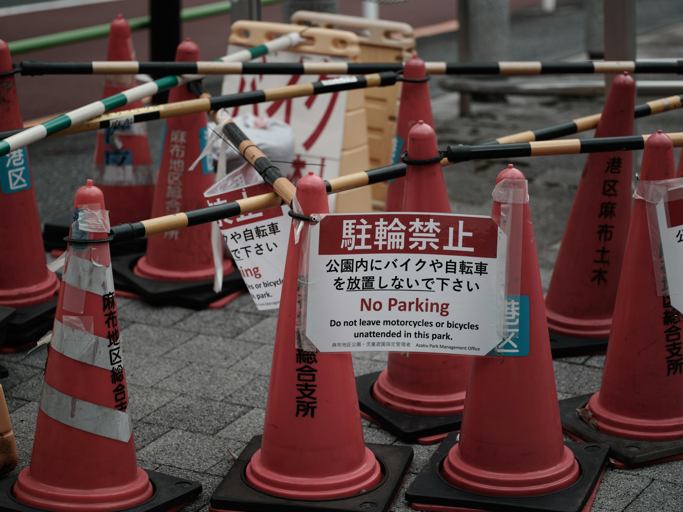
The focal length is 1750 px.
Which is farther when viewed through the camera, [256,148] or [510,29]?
[510,29]

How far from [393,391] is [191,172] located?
3005 mm

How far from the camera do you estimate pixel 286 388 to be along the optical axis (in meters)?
5.60

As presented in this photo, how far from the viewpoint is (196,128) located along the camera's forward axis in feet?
31.6

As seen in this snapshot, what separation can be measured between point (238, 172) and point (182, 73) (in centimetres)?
198

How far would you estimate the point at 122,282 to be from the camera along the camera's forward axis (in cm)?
972

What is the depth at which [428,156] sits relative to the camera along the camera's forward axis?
6382 mm

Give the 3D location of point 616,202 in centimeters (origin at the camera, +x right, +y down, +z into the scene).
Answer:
(128, -25, 815)

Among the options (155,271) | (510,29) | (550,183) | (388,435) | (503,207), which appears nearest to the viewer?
(503,207)

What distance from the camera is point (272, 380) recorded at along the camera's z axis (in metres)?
5.70

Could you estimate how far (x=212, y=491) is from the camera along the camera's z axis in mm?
6052

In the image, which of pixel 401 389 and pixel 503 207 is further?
pixel 401 389

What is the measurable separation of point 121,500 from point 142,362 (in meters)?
2.70

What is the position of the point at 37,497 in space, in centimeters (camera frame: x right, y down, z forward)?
(-94, 75, 542)

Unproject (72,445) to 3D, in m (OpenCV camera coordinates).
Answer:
(-0.83, 0.59, 5.40)

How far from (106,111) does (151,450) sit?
5.93 feet

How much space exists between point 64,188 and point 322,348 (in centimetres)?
845

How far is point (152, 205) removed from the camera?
1027 cm

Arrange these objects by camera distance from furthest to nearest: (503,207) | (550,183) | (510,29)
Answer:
(510,29), (550,183), (503,207)

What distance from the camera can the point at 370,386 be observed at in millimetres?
7312

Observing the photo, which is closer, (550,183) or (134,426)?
(134,426)

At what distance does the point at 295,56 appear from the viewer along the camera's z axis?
11.4 meters

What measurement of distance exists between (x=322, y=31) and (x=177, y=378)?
151 inches
